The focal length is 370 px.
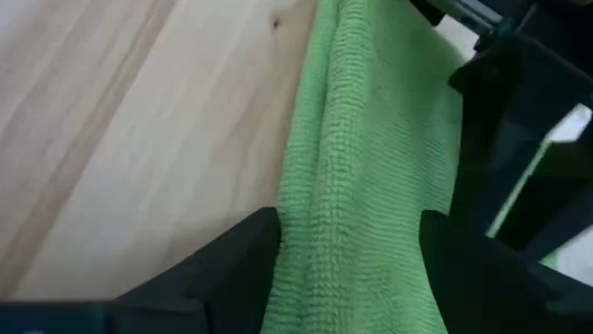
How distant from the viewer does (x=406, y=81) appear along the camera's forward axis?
0.146 m

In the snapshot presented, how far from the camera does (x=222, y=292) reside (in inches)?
2.42

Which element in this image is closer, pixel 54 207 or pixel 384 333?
pixel 54 207

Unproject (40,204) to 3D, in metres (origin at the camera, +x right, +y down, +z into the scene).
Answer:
(-0.053, 0.008, 0.079)

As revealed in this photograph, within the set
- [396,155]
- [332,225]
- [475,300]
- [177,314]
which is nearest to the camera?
[177,314]

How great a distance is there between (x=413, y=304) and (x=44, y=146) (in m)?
0.118

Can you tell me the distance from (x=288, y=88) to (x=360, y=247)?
0.057 meters

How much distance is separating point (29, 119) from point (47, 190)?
0.015m

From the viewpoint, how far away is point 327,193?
4.40 inches

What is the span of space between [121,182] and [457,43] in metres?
0.169

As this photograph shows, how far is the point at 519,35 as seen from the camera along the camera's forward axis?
118 millimetres

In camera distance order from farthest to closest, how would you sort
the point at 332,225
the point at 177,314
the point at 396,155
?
1. the point at 396,155
2. the point at 332,225
3. the point at 177,314

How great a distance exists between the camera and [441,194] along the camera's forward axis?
0.146 metres

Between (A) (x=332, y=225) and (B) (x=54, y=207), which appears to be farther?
(A) (x=332, y=225)

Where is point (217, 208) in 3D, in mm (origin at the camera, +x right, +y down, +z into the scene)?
(-22, 11, 102)

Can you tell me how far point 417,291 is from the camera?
129mm

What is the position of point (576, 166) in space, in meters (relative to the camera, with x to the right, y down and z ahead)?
(0.106, 0.000, 0.131)

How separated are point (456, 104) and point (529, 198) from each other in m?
0.051

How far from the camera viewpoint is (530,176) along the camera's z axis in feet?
0.479

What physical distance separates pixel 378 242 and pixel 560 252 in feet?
0.684

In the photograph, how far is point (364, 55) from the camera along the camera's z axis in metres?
0.132

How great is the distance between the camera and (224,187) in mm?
104

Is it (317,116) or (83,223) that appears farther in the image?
(317,116)
